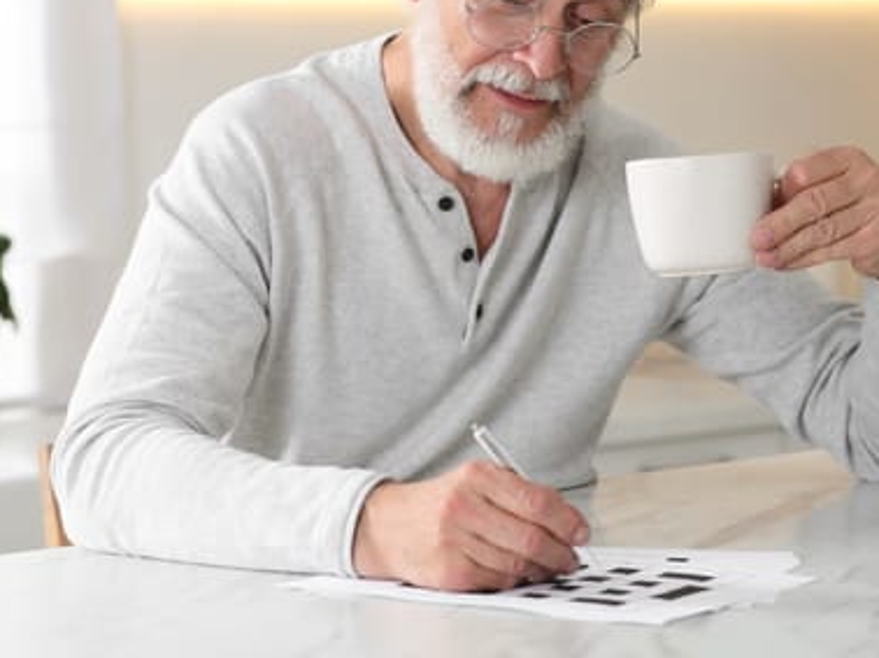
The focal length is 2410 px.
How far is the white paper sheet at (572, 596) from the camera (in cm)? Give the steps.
Edges: (288, 583), (804, 583)
Real span ≈ 34.5 cm
Apparent span = 804 - 288 = 516 px
Depth = focal length × real span / apparent span = 2410 × 34.5 / 516 = 161.1 cm
